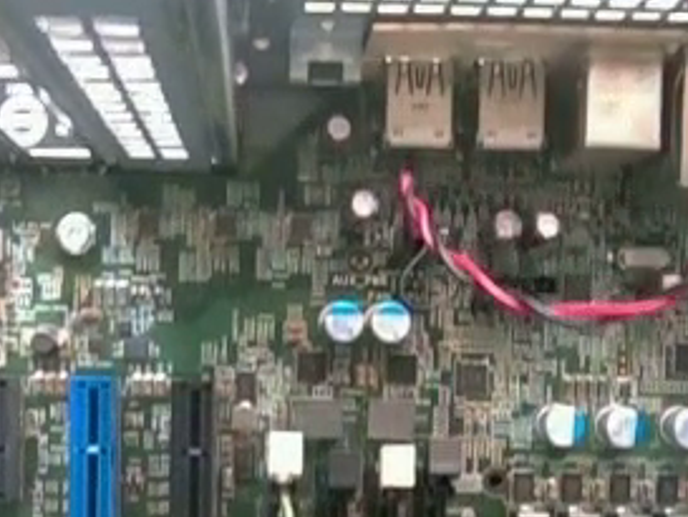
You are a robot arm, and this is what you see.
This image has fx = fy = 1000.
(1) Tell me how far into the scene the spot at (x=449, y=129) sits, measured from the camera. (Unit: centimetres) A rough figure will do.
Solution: Looks like 20 cm.
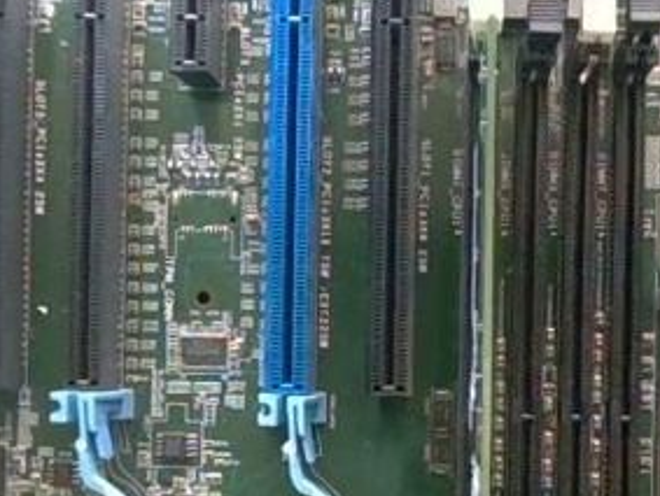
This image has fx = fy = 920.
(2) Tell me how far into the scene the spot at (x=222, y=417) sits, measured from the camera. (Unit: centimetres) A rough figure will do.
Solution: Looks like 20 cm.
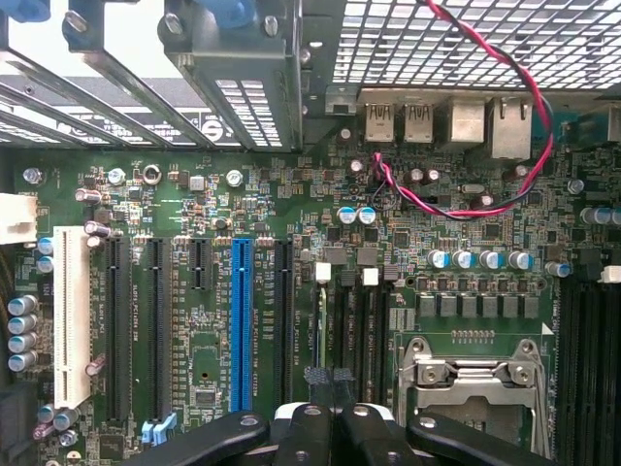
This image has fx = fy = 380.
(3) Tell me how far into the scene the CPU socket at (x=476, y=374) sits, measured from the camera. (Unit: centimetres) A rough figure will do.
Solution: Looks like 19 cm.
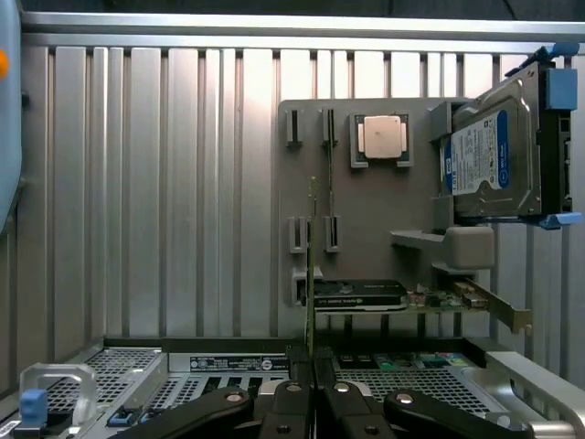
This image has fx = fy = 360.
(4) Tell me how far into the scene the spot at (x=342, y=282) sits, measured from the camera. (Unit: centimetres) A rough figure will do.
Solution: Looks like 35 cm.
